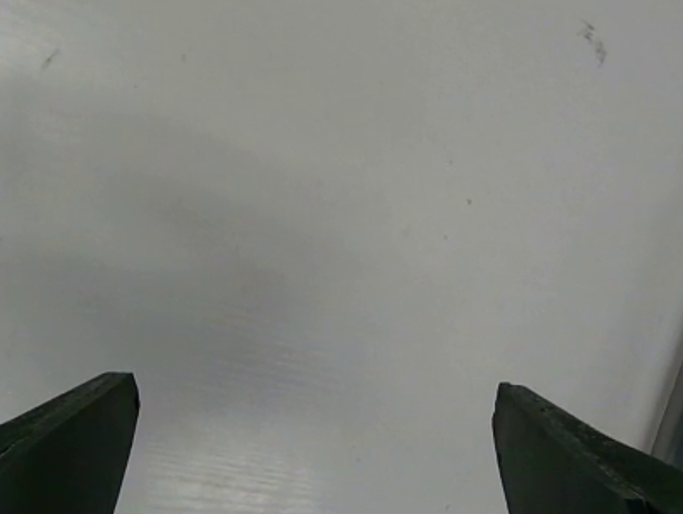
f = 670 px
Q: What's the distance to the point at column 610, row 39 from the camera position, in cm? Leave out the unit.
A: 37.7
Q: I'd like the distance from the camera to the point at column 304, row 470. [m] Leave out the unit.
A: 0.330
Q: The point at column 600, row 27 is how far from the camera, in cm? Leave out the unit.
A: 37.2
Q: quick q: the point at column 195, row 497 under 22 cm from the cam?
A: No
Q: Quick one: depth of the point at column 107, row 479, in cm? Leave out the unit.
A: 13.0
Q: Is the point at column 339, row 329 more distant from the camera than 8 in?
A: Yes
